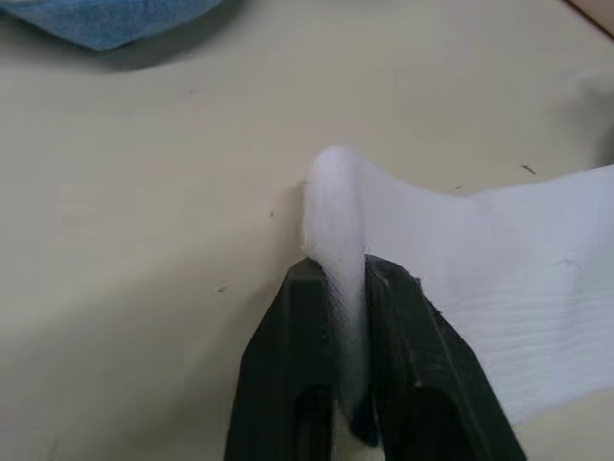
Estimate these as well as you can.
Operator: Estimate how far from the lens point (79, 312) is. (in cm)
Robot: 10.0
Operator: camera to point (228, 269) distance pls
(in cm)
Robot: 11.4
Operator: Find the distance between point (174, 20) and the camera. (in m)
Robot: 0.140
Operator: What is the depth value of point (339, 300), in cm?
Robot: 7.8
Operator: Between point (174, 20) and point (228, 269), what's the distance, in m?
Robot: 0.097
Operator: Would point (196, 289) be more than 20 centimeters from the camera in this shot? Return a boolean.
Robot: false
